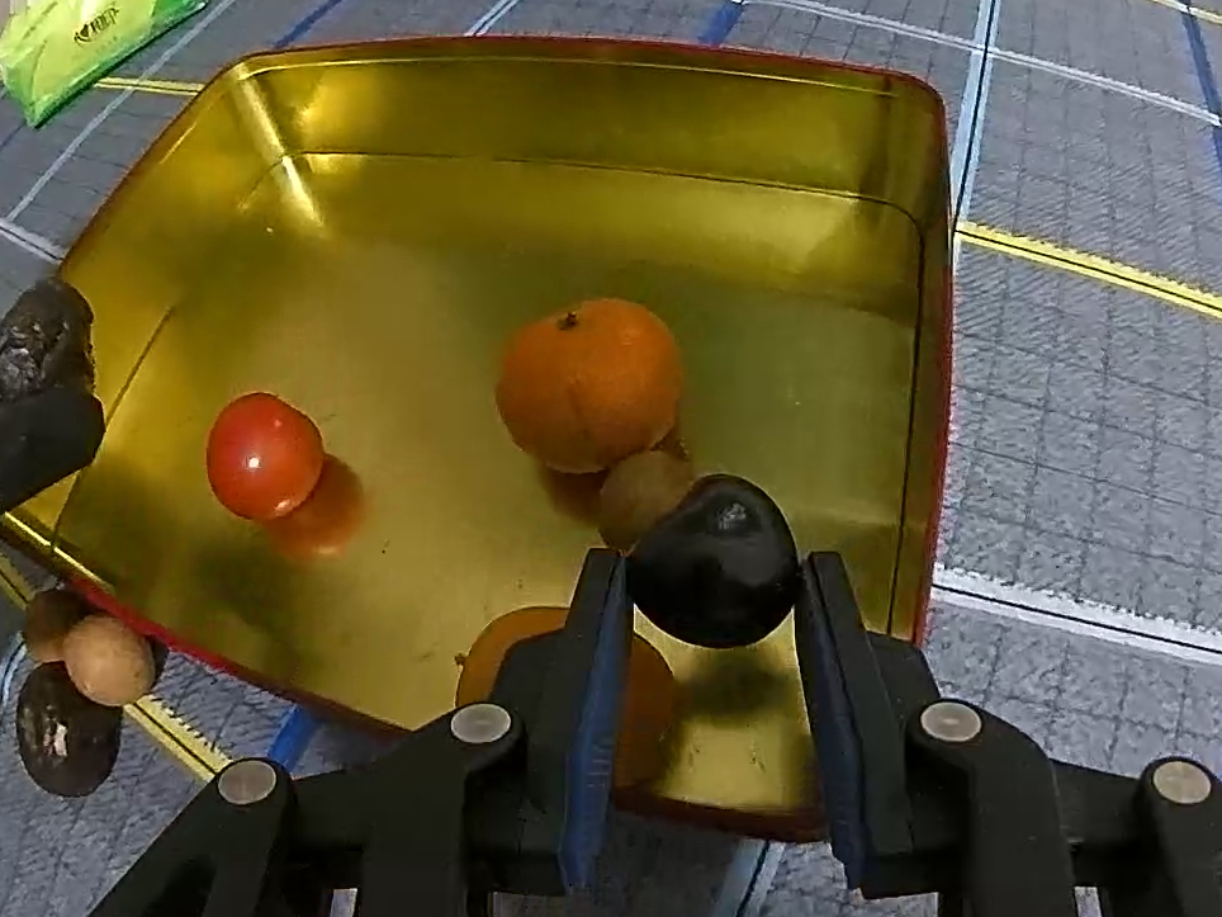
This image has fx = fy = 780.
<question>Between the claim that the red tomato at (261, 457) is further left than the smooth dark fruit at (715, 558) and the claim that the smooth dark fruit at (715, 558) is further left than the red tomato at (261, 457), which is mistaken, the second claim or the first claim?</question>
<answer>The second claim</answer>
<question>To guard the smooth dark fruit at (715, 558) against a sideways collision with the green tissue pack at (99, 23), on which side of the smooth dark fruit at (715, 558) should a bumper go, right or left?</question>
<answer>Left</answer>
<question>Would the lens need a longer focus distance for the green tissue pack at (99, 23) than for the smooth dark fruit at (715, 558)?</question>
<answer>Yes</answer>
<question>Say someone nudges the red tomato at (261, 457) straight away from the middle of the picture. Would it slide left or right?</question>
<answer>Left</answer>
